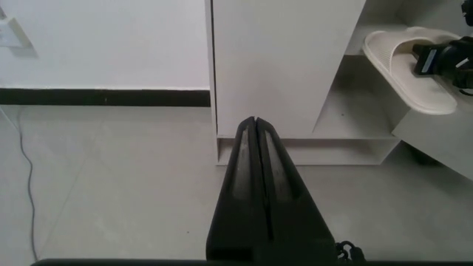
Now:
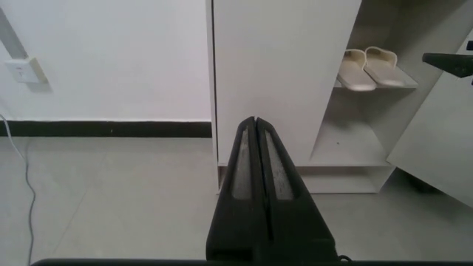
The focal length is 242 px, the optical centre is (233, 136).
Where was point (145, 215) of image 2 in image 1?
[145, 186]
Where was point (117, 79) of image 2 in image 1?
[107, 43]
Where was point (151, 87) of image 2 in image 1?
[146, 53]
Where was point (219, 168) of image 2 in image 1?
[219, 140]
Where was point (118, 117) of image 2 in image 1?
[112, 85]
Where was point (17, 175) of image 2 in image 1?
[11, 145]
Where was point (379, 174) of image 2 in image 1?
[382, 146]
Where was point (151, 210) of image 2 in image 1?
[151, 181]
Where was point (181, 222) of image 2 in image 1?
[181, 193]
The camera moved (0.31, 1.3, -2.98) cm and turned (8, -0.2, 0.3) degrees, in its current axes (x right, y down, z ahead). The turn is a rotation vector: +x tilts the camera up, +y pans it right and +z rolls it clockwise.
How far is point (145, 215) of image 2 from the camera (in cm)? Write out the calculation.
Same point in image 1: (145, 186)
Lens distortion: small
Without the rotation = (145, 186) rotated by (-8, 0.2, -0.3) degrees = (143, 223)
Parallax in y = 223 - 215 = 8 px, too small to triangulate
Estimated depth ≈ 73.7 cm
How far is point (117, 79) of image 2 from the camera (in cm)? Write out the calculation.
Same point in image 1: (107, 43)
Lens distortion: small
Without the rotation = (107, 43) rotated by (-8, 0.2, -0.3) degrees = (113, 81)
Parallax in x = 113 - 117 = -4 px, too small to triangulate
Estimated depth ≈ 81.3 cm
